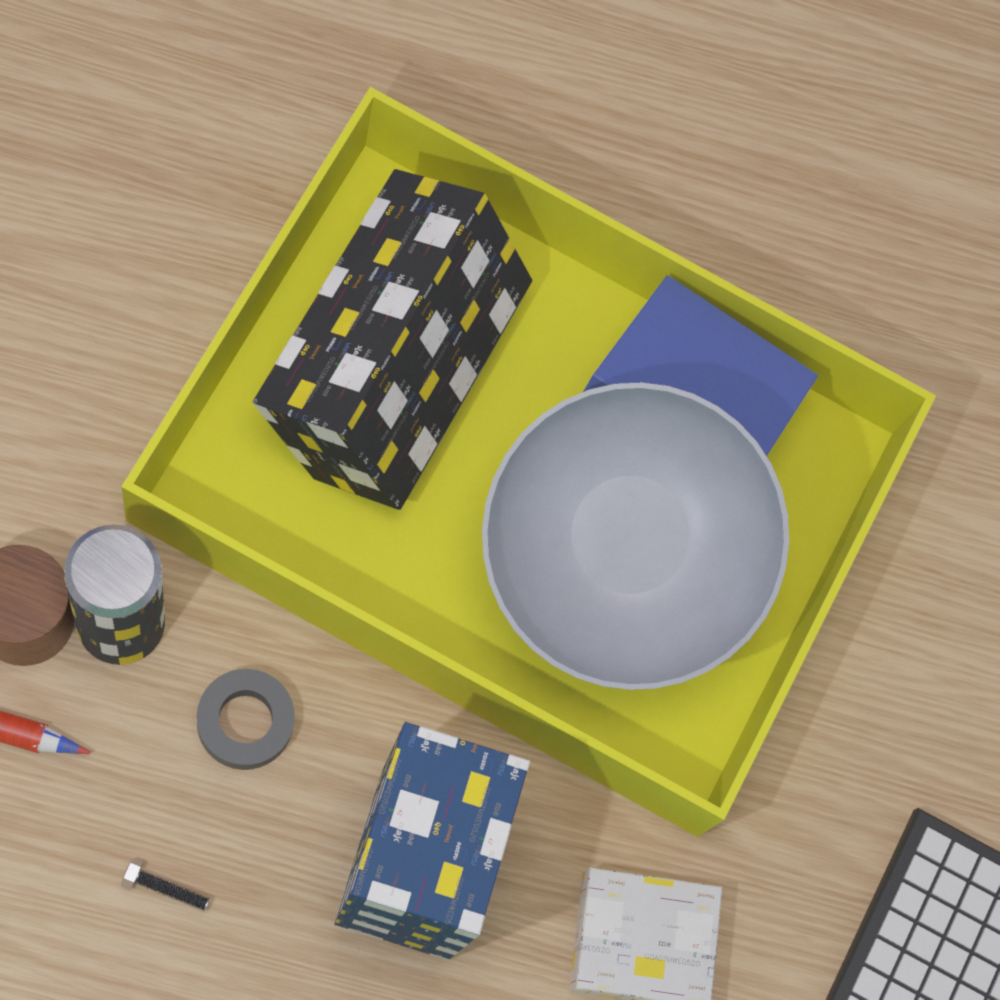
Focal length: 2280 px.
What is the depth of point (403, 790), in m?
1.211
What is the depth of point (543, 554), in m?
1.361
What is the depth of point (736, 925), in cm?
137.7
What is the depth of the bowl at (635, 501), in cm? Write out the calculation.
Real size ≈ 17.6 cm
Opposite edges: (635, 383), (635, 688)
Size in pixels = 688 − 383 = 305 px
Depth = focal length × real size / size in pixels = 2280 × 17.6 / 305 = 131.6 cm
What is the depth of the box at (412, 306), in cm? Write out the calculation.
Real size ≈ 20.5 cm
Opposite edges: (313, 479), (479, 191)
Size in pixels = √((479 − 313)² + (479 − 191)²) = 332 px
Depth = focal length × real size / size in pixels = 2280 × 20.5 / 332 = 140.8 cm
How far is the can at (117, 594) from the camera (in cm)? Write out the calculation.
Real size ≈ 5.1 cm
Opposite edges: (69, 598), (162, 591)
Size in pixels = √((162 − 69)² + (598 − 591)²) = 93 px
Depth = focal length × real size / size in pixels = 2280 × 5.1 / 93 = 125.0 cm
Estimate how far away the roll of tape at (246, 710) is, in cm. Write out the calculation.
Real size ≈ 6.0 cm
Opposite edges: (246, 669), (246, 769)
Size in pixels = 769 − 669 = 100 px
Depth = focal length × real size / size in pixels = 2280 × 6.0 / 100 = 136.8 cm
